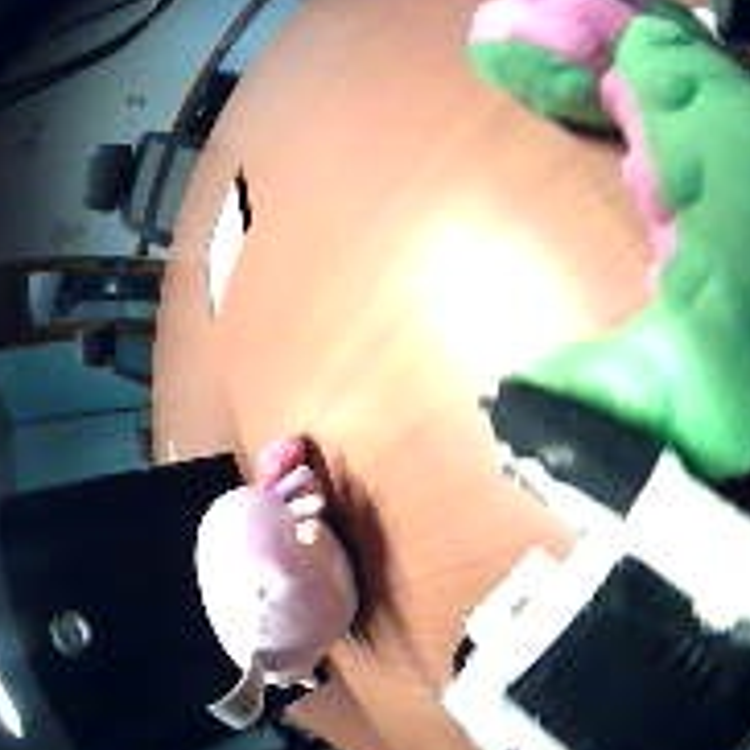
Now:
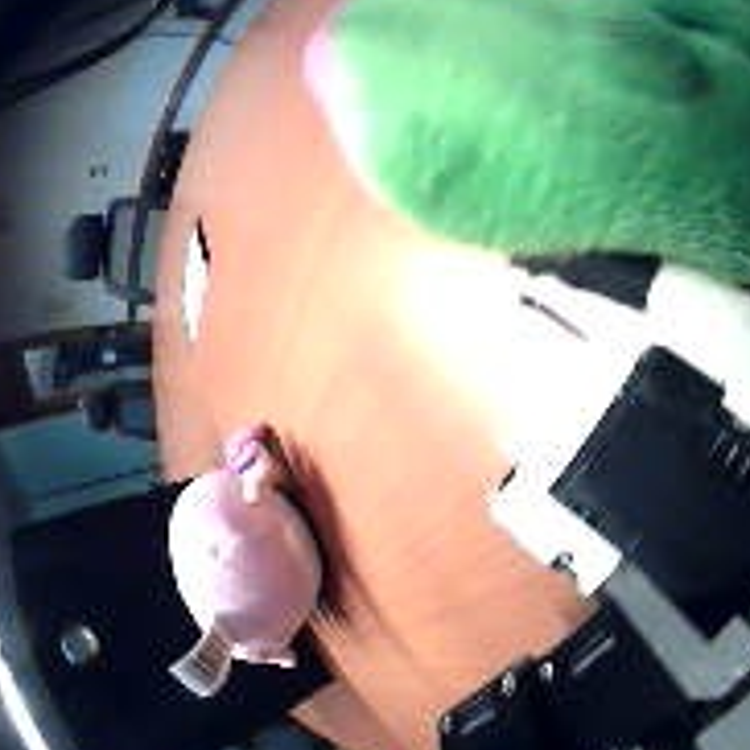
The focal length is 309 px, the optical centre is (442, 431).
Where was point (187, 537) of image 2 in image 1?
[227, 570]
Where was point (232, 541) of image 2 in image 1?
[281, 584]
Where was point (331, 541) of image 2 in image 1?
[370, 571]
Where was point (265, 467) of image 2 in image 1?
[318, 501]
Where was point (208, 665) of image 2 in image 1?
[247, 702]
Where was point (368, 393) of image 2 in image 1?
[464, 460]
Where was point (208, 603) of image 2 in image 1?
[246, 641]
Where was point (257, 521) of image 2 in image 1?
[308, 563]
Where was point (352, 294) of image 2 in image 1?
[464, 346]
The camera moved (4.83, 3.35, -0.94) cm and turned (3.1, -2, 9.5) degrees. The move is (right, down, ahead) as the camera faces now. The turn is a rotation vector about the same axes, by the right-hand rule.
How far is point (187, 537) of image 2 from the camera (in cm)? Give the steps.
Match in image 1: (227, 570)
Lens distortion: too large to triangulate
Depth by eye ≈ 13.2 cm
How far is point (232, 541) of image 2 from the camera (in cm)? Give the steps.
Match in image 1: (281, 584)
Lens distortion: too large to triangulate
Depth by eye ≈ 13.1 cm
